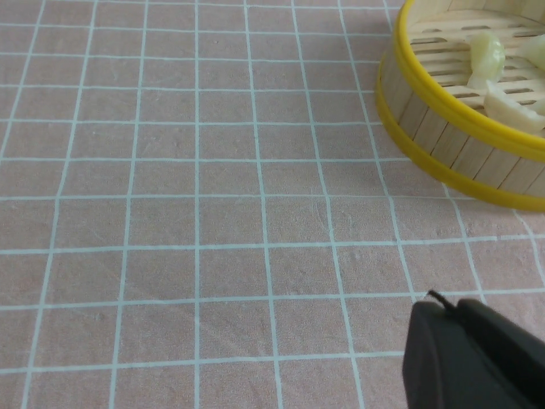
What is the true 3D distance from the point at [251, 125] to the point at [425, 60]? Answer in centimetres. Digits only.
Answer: 16.0
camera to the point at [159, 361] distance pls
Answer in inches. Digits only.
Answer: 11.9
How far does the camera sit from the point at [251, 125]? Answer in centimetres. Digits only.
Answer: 42.2
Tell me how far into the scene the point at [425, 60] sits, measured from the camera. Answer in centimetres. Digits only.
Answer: 44.6
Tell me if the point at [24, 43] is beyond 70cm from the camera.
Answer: no
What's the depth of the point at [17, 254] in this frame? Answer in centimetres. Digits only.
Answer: 33.3
